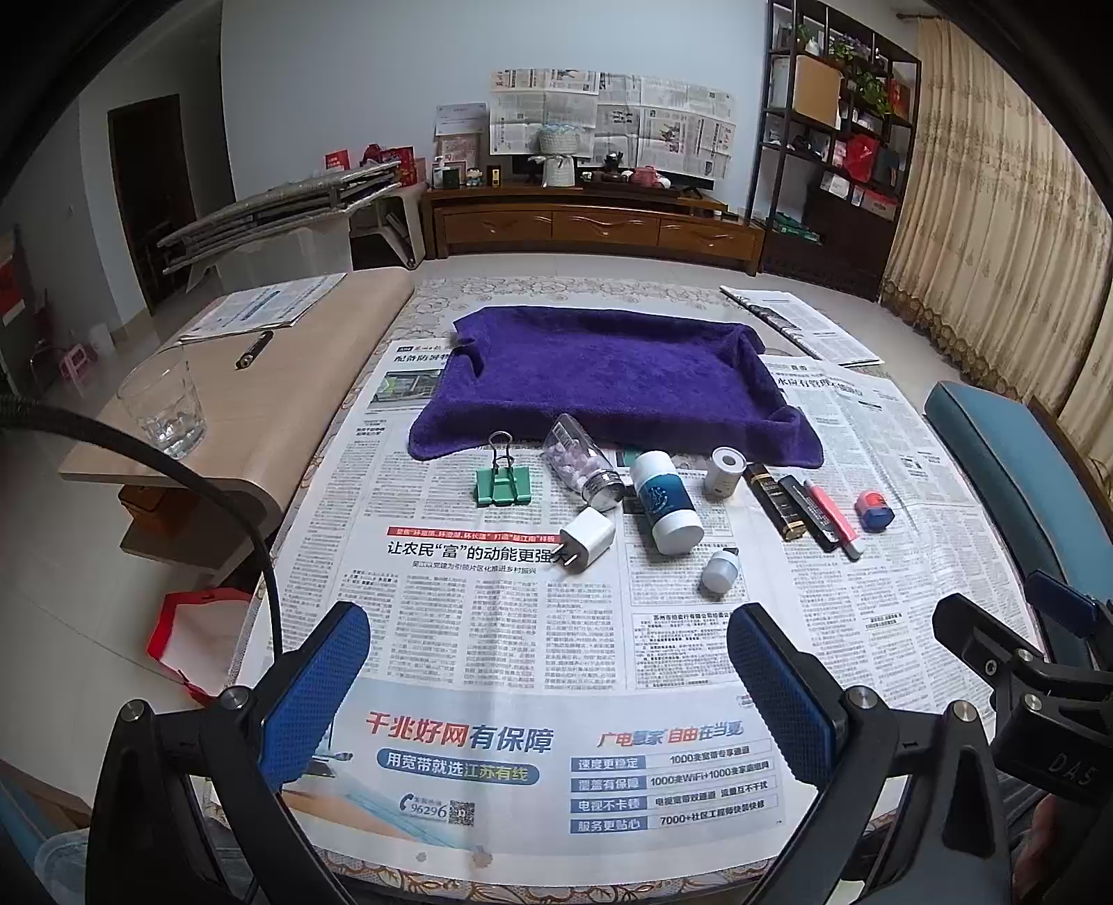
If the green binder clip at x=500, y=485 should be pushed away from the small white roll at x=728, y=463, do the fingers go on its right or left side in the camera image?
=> right
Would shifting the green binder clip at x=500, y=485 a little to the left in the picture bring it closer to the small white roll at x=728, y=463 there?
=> no
